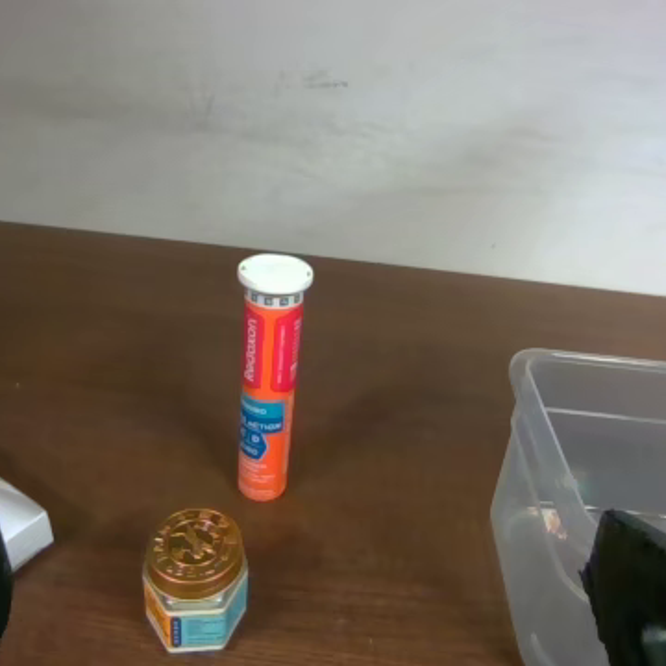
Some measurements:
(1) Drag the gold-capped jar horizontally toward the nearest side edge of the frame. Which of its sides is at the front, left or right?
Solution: left
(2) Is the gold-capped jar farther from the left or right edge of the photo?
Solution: right
